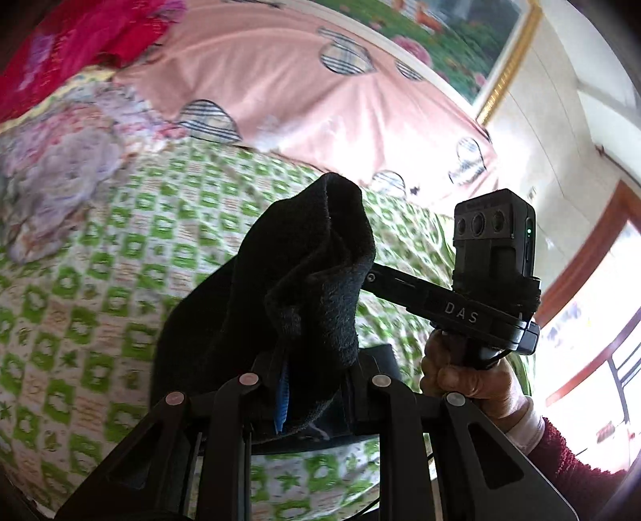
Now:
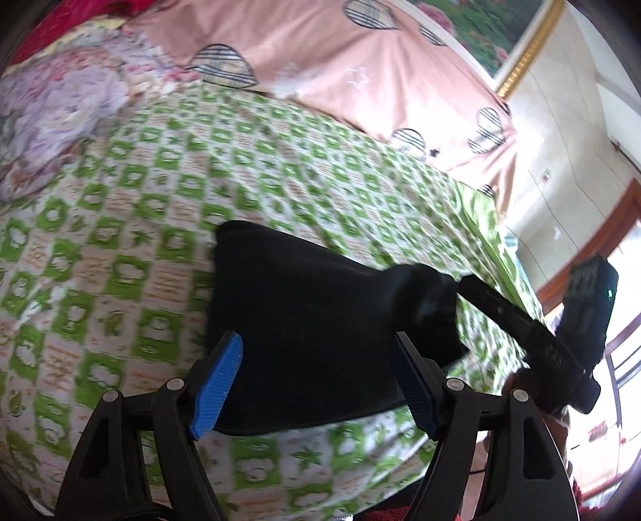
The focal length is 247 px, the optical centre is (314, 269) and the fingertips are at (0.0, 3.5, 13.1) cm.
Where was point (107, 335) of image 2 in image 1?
[127, 388]
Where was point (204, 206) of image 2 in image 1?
[197, 276]
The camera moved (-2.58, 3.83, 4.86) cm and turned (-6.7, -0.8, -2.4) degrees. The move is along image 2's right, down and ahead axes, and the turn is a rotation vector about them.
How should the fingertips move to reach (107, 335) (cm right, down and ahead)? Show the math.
Same point in image 1: (127, 388)
Lens distortion: too large to triangulate
Estimated depth ≈ 13.3 cm
Right of the camera ≈ -15.7 cm
Down from the camera ≈ 5.0 cm
Offset = (right, down, depth) − fingertips = (-15.7, 5.0, 13.3) − (0.0, 3.5, 13.1) = (-15.7, 1.5, 0.2) cm
Between the fingers? no
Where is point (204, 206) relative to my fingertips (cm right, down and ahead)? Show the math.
Same point in image 1: (197, 276)
Lens distortion: too large to triangulate
Estimated depth ≈ 25.8 cm
Right of the camera ≈ -12.8 cm
Down from the camera ≈ -7.2 cm
Offset = (right, down, depth) − fingertips = (-12.8, -7.2, 25.8) − (0.0, 3.5, 13.1) = (-12.8, -10.7, 12.7) cm
Between the fingers? no
